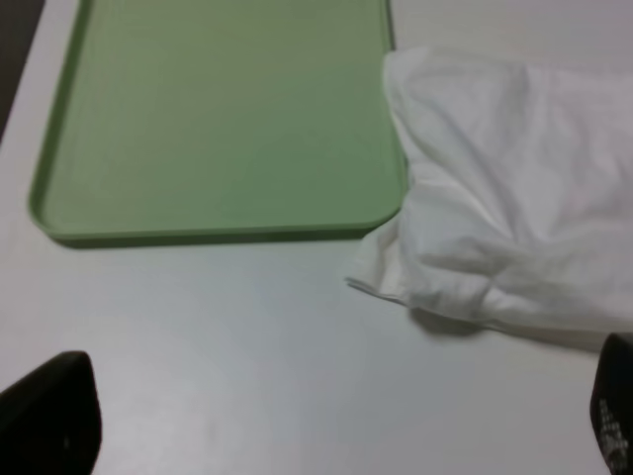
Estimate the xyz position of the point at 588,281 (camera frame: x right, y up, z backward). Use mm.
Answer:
(151, -26, -337)

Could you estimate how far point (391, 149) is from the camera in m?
0.427

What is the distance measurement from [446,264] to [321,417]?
109mm

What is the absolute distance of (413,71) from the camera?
0.425 m

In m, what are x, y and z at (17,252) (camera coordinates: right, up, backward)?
(-0.197, -0.012, -0.399)

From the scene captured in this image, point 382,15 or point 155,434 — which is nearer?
point 155,434

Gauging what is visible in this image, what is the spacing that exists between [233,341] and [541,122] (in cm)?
24.6

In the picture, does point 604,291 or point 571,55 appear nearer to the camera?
point 604,291

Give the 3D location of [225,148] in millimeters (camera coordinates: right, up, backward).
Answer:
(-67, 62, -435)

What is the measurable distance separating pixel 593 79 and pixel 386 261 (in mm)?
193

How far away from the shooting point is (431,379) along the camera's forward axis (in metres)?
0.343

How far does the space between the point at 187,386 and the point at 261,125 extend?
19.8 centimetres

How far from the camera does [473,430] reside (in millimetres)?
328

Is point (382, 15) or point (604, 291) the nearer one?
point (604, 291)

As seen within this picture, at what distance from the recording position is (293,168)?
1.388ft

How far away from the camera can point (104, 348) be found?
1.184ft

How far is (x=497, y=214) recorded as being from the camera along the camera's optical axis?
1.157 ft

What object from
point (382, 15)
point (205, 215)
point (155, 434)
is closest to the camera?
point (155, 434)

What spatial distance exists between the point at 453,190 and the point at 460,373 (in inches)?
4.44

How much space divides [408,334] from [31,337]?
8.95 inches

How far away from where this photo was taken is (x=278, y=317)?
0.367 m

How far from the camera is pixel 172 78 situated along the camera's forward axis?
1.556 ft

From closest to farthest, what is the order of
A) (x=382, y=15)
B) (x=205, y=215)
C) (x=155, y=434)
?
(x=155, y=434) < (x=205, y=215) < (x=382, y=15)
